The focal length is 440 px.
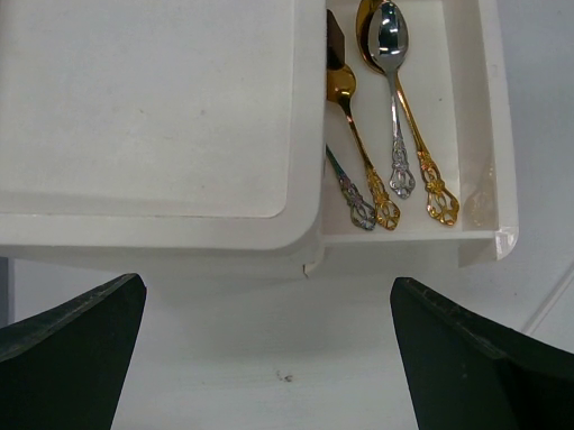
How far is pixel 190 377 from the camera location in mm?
427

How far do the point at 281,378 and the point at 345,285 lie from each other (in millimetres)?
110

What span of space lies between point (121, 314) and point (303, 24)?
6.27 inches

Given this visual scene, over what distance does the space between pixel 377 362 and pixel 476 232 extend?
18.6 cm

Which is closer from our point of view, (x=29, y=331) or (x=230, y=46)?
(x=29, y=331)

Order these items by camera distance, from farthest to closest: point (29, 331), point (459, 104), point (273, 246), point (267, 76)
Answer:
point (459, 104)
point (267, 76)
point (273, 246)
point (29, 331)

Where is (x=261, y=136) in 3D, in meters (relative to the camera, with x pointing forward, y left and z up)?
(0.213, 0.012, 0.038)

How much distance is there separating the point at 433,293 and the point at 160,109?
0.16 metres

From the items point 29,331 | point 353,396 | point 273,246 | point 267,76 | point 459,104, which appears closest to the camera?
point 29,331

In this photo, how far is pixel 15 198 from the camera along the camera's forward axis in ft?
0.71

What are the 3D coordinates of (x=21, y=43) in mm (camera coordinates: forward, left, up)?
(233, 141, 91)

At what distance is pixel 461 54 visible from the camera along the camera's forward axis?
0.36 meters

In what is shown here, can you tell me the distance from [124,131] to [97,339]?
134mm

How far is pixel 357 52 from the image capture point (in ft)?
1.27

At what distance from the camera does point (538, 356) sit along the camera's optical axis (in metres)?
0.08

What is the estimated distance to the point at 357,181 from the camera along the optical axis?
0.37m

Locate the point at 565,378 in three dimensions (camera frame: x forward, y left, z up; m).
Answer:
(0.062, -0.040, -0.024)

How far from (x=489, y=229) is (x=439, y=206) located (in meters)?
0.06

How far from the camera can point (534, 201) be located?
1.432 feet

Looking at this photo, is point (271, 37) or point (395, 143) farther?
point (395, 143)

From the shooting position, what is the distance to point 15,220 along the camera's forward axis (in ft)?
0.61

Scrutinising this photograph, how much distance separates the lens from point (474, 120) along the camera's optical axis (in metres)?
0.34

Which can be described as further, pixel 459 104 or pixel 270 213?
pixel 459 104
